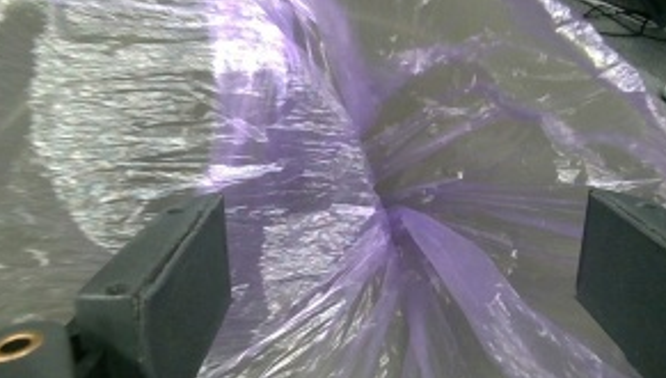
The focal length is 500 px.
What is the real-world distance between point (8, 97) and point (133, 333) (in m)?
0.107

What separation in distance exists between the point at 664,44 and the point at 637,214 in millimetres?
1874

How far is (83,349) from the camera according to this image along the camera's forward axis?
0.066 metres

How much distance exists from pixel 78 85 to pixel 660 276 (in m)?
0.149

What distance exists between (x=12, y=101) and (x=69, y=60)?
0.75 inches

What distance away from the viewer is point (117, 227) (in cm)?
13.6

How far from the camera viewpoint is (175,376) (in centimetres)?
7.5

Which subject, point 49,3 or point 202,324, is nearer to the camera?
point 202,324

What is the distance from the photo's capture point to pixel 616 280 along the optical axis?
0.084 meters

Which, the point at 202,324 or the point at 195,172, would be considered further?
the point at 195,172

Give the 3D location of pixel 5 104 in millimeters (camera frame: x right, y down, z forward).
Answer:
(-88, -23, 139)

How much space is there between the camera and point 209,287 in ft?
0.294

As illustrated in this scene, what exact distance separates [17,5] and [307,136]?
90 mm

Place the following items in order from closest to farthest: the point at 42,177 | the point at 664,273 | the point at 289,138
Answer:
the point at 664,273, the point at 42,177, the point at 289,138

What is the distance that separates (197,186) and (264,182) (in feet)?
0.066

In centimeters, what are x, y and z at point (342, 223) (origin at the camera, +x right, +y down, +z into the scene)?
(0.3, 1.1, 16.4)

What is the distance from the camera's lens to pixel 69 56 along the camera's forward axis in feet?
0.483

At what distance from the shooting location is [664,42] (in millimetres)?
1575

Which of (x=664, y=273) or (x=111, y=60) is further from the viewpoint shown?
(x=111, y=60)

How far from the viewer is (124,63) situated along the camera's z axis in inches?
5.90

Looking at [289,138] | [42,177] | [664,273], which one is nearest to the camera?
[664,273]

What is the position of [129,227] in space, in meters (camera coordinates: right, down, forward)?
(-0.054, 0.010, 0.137)

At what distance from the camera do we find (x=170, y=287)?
0.073 m
